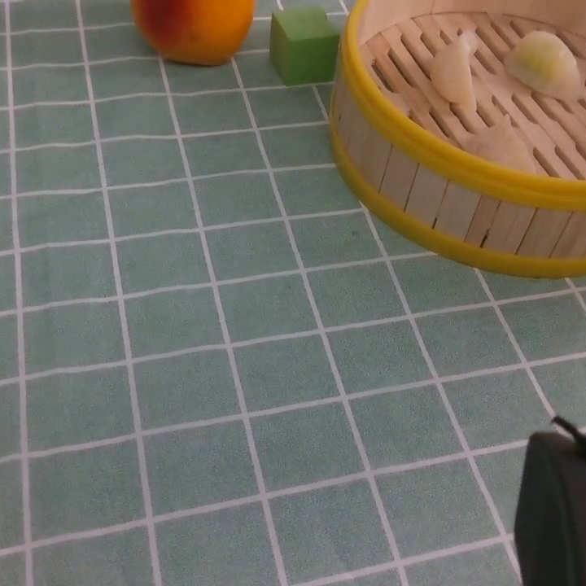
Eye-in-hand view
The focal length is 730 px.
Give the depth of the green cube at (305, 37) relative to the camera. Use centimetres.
47.1 cm
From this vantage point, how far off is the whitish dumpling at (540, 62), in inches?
17.9 in
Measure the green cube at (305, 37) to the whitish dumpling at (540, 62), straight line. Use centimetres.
14.7 cm
